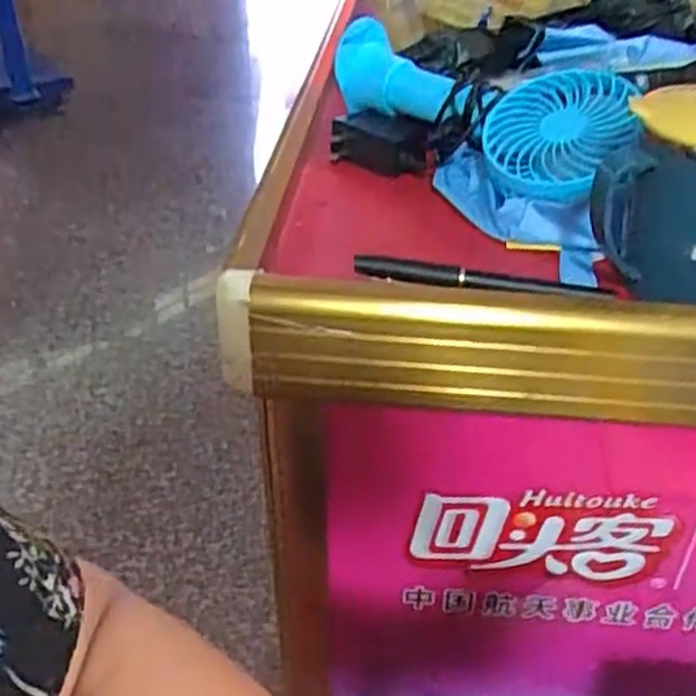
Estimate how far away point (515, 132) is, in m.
0.53
